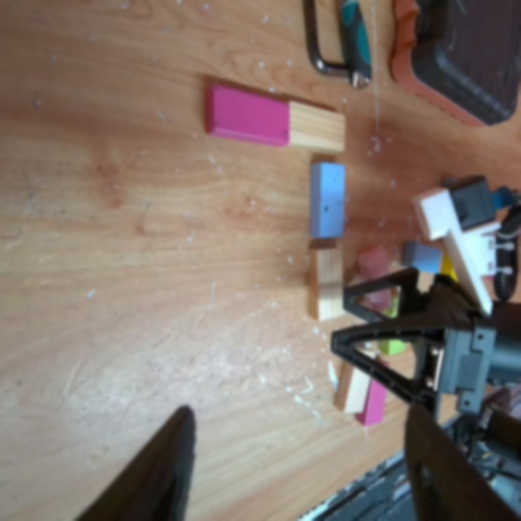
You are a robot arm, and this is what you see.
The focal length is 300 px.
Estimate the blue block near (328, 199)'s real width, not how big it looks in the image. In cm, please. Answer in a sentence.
I'd estimate 3.1 cm.
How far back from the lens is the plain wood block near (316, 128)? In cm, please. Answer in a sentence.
Its depth is about 24.9 cm.
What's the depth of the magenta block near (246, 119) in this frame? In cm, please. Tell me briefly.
Maybe 21.2 cm.
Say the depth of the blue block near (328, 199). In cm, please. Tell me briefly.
26.2 cm.
